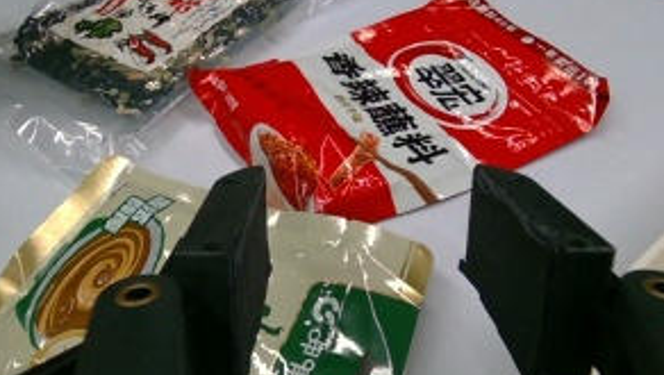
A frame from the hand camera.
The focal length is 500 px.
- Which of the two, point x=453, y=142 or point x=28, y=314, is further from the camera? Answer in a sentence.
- For point x=453, y=142 versus point x=28, y=314, the deeper object is point x=453, y=142.
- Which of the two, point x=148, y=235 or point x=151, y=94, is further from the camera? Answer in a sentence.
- For point x=148, y=235 versus point x=151, y=94, the deeper object is point x=151, y=94.
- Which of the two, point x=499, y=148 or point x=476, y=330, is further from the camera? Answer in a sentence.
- For point x=499, y=148 versus point x=476, y=330, the deeper object is point x=499, y=148.
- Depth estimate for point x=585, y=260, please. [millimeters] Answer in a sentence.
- Point x=585, y=260 appears at a camera distance of 70 mm.
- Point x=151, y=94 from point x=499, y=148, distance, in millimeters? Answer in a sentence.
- The distance from point x=151, y=94 to point x=499, y=148 is 210 mm.
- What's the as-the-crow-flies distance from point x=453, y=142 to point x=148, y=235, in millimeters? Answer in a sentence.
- The distance from point x=453, y=142 to point x=148, y=235 is 169 mm.
